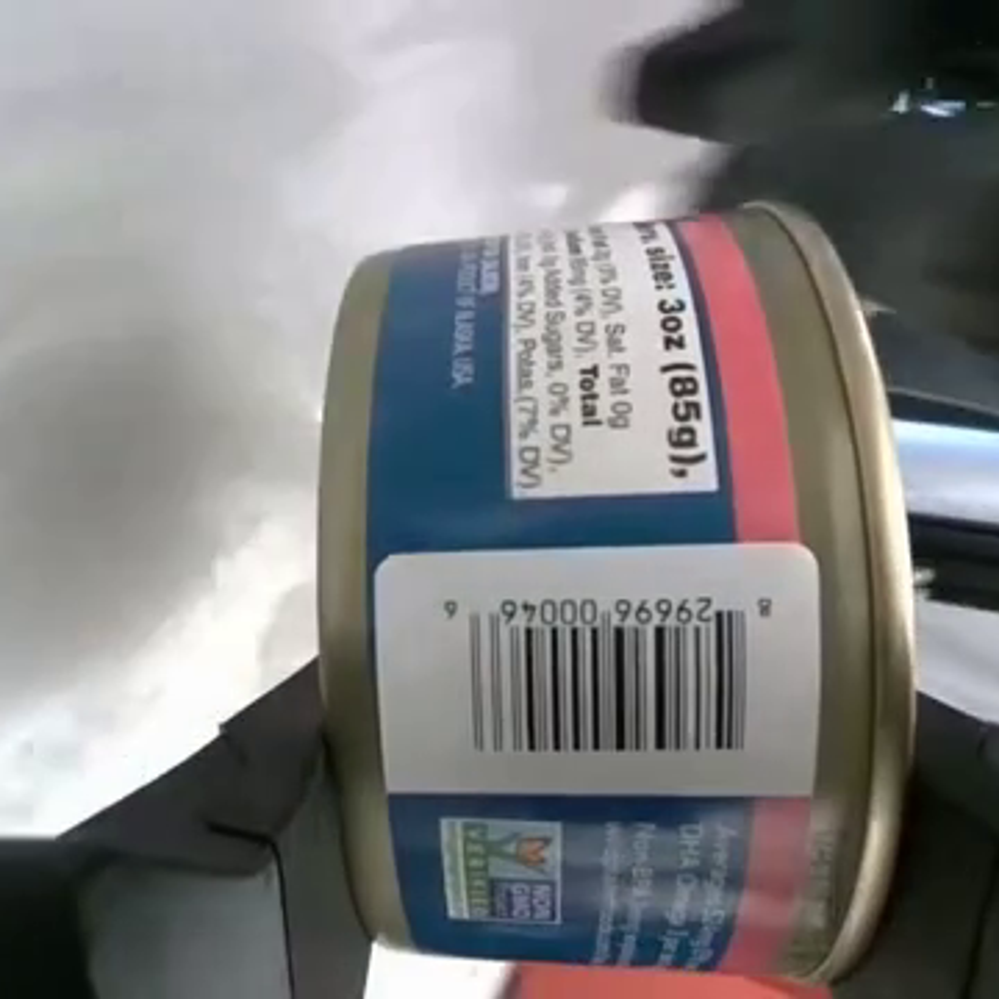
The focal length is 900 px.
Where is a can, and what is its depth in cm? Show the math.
Location: (617, 592)
Endpoints: (320, 591), (911, 591)
Size in the image = 911 − 320 = 591 px
Actual size ≈ 4.4 cm
Distance = focal length × actual size ÷ size in the image = 900 × 4.4 ÷ 591 = 6.7 cm
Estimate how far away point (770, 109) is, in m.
0.151
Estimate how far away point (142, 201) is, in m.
0.112
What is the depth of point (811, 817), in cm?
6.6
